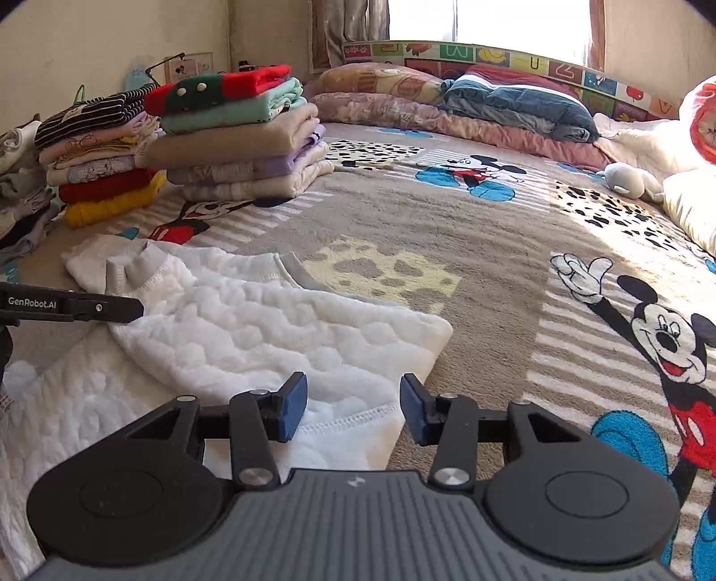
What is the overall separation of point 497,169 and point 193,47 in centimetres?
205.5

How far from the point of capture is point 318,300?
8.77 inches

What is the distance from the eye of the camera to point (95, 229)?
0.42 m

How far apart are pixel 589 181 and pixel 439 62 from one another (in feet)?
3.35

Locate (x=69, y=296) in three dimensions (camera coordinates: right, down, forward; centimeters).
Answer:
(-17.0, -0.3, 14.5)

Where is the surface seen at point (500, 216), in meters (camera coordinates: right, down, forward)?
(0.198, -0.114, 0.408)

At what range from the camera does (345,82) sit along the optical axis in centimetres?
118.1

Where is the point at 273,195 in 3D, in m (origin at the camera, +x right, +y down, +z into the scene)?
(-0.115, -0.154, 0.456)

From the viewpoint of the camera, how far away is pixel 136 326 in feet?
0.64

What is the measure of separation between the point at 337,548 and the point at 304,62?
2133mm

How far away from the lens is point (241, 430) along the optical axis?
0.07 meters

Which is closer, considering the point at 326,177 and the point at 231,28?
the point at 326,177

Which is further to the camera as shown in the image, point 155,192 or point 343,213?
point 155,192

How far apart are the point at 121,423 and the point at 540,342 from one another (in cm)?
29.2

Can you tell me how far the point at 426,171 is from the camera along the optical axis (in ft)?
1.92

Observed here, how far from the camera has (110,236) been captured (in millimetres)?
345

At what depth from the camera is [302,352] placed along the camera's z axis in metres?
0.19

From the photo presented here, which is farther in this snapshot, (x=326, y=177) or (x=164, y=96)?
(x=326, y=177)

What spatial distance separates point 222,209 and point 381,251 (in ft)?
0.82

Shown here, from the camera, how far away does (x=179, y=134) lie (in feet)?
1.33

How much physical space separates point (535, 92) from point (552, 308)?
1036 millimetres

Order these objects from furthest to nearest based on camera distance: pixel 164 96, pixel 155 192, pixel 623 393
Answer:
pixel 155 192 > pixel 164 96 > pixel 623 393

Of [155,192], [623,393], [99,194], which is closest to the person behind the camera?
[623,393]
